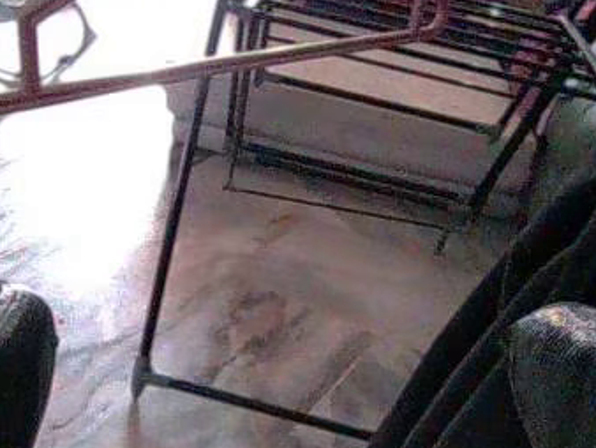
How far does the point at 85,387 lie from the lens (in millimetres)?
995

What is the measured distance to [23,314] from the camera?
0.088 m

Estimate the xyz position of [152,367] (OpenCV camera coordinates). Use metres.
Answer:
(-0.221, 0.219, 1.059)

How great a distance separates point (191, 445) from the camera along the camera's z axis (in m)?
0.955

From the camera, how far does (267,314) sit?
1.227 metres

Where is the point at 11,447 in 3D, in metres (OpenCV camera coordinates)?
(-0.035, 0.027, 0.082)

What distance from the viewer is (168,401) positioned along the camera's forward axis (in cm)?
101.1

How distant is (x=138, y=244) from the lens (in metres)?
1.312

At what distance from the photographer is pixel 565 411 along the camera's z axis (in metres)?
0.091

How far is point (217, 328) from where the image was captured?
1.167m

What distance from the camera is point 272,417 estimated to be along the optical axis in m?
1.037
